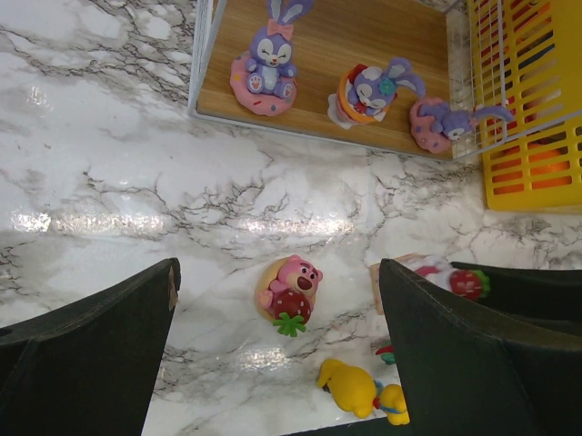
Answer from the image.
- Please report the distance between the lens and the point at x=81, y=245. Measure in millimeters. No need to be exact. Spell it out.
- two hundred seventy-two millimetres
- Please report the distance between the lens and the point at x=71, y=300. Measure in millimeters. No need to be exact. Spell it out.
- two hundred sixty-six millimetres
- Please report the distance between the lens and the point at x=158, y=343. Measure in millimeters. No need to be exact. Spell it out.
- one hundred twenty-seven millimetres
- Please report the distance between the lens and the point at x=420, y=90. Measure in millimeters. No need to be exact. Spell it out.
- two hundred sixty-eight millimetres
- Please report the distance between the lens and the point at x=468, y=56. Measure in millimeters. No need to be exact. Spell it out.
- four hundred sixty-two millimetres
